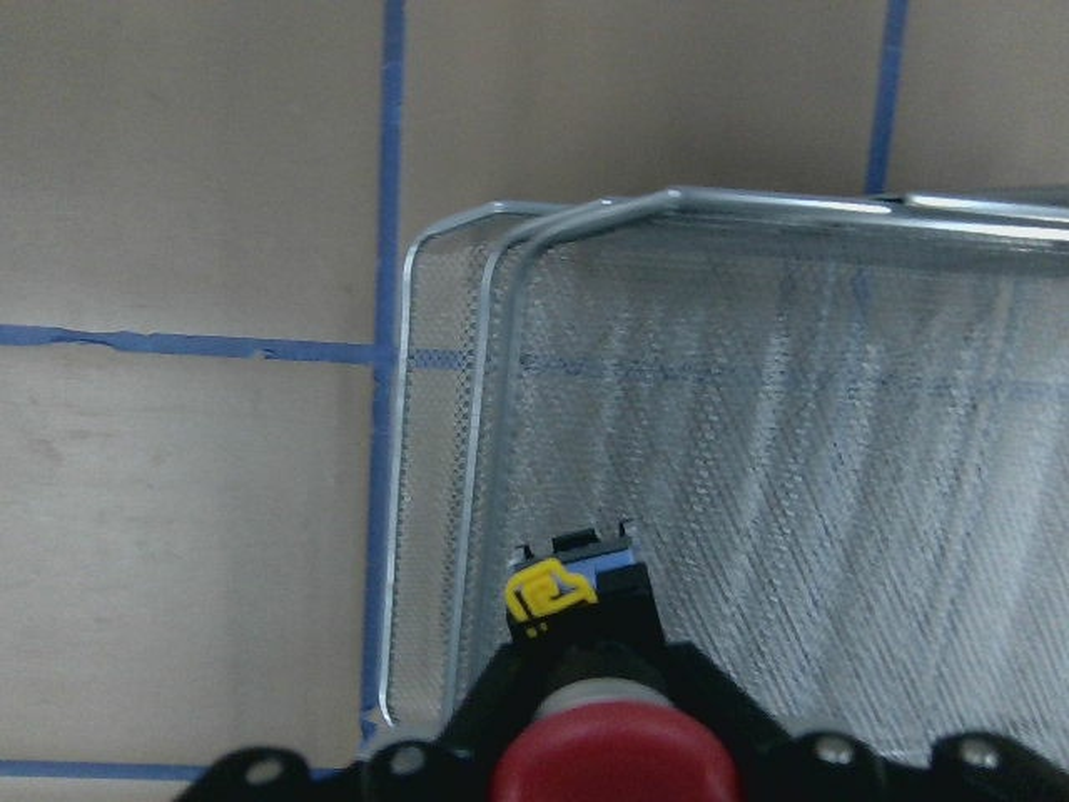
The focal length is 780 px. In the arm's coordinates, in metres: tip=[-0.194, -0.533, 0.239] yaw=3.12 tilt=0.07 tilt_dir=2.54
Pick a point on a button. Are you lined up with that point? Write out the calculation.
Button: at (610, 757)
Going straight down, the gripper lands at: (595, 680)
Error right in the image ≈ -0.002 m
Error up in the image ≈ 0.008 m, ignoring height (the point only appears below the landing spot because of the viewpoint)
Image right, in the arm's axes = (cos(yaw), sin(yaw)) = (cos(3.12), sin(3.12)) = (-1.000, 0.022)
Image up, in the arm's axes = (-sin(yaw), cos(yaw)) = (-0.022, -1.000)
Move = error right × image right + error up × image up = -0.002 × (-1.000, 0.022) + 0.008 × (-0.022, -1.000) = (0.002, -0.008) m
Goal = tip + move = (-0.194, -0.533) + (0.002, -0.008) = (-0.192, -0.541) m
Distance to move = √(0.002² + (-0.008)²) = 0.008 m
Lined up (within 0.02 m)? 0.008 < 0.02, so yes
